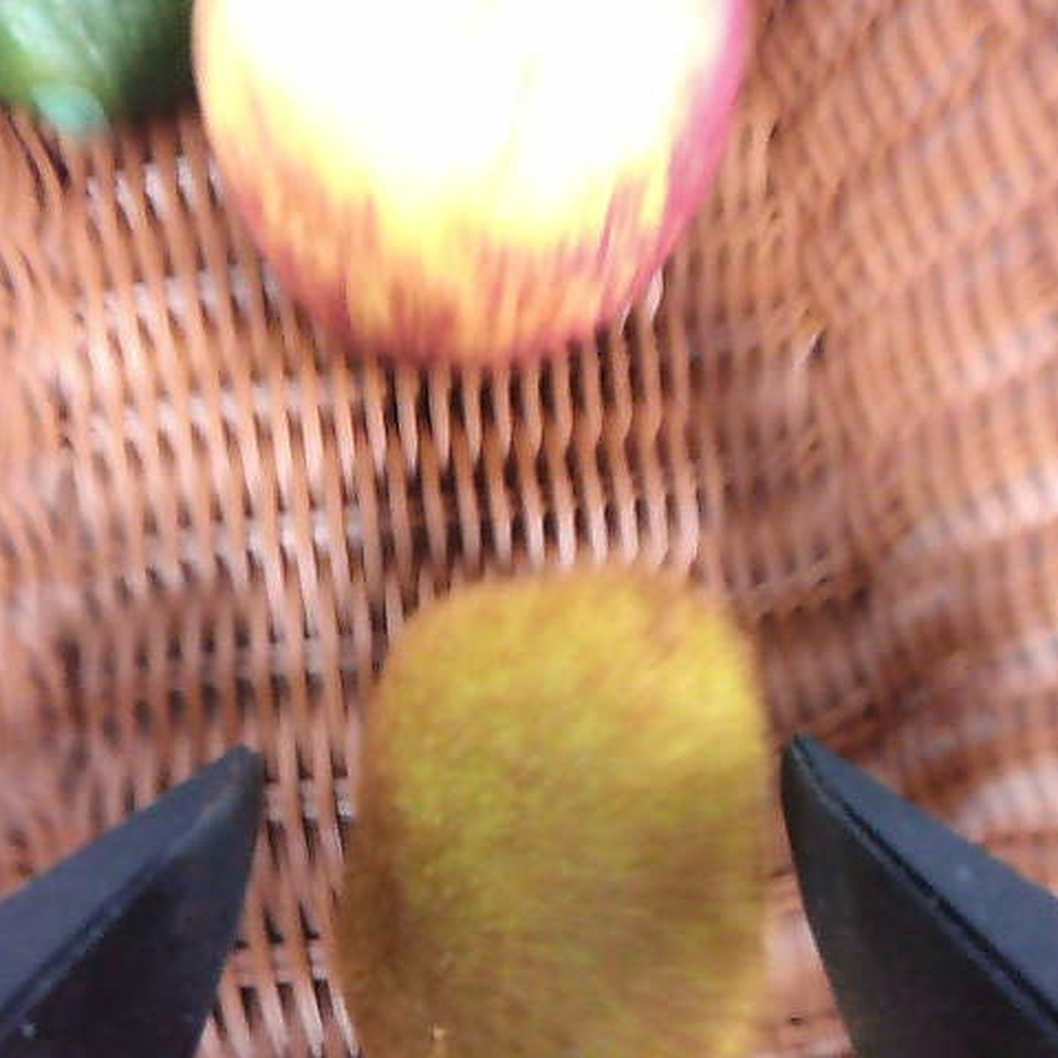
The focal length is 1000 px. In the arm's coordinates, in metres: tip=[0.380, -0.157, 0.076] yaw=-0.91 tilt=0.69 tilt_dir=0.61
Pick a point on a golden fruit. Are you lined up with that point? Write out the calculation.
Golden fruit: at (552, 816)
Spot straight below the gripper: (533, 770)
Error right in the picture ≈ 0.002 m
Error up in the picture ≈ -0.005 m
Picture right, in the arm's axes = (cos(yaw), sin(yaw)) = (cos(-0.91), sin(-0.91)) = (0.614, -0.790)
Picture up, in the arm's axes = (-sin(yaw), cos(yaw)) = (0.790, 0.614)
Move = error right × picture right + error up × picture up = 0.002 × (0.614, -0.790) + (-0.005) × (0.790, 0.614) = (-0.003, -0.005) m
Goal = tip + move = (0.380, -0.157) + (-0.003, -0.005) = (0.377, -0.162) m
Distance to move = √((-0.003)² + (-0.005)²) = 0.006 m
Lined up (within 0.02 m)? 0.006 < 0.02, so yes
